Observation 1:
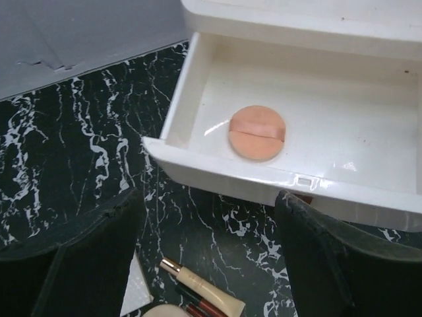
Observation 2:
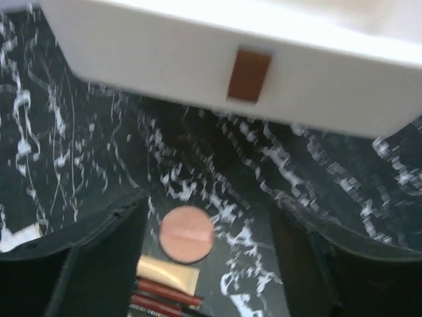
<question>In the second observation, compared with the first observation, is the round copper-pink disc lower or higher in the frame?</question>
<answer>Lower.</answer>
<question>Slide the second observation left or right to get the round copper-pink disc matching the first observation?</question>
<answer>Right.</answer>
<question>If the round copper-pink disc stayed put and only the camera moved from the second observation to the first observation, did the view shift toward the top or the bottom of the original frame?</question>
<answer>The bottom.</answer>
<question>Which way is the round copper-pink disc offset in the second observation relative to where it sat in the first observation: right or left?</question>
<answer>Left.</answer>
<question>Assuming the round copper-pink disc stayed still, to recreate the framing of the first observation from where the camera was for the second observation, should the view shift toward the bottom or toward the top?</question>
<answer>Toward the bottom.</answer>
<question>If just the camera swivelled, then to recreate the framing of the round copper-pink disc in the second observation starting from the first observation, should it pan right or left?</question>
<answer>Right.</answer>
